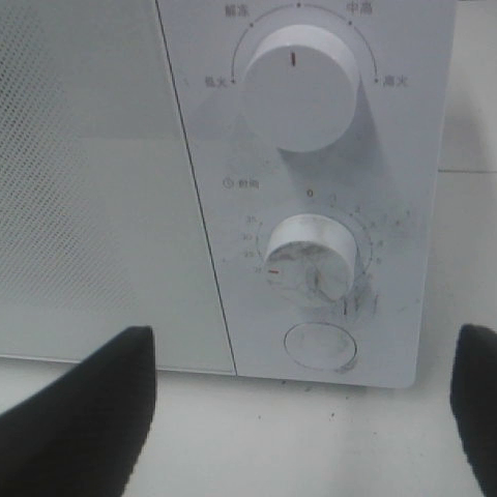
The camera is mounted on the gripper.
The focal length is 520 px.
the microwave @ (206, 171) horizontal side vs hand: Left
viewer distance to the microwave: 20 centimeters
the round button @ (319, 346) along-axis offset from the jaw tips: 12 centimeters
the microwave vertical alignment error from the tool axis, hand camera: Up 2 centimeters
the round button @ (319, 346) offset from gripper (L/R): Right 1 centimeter
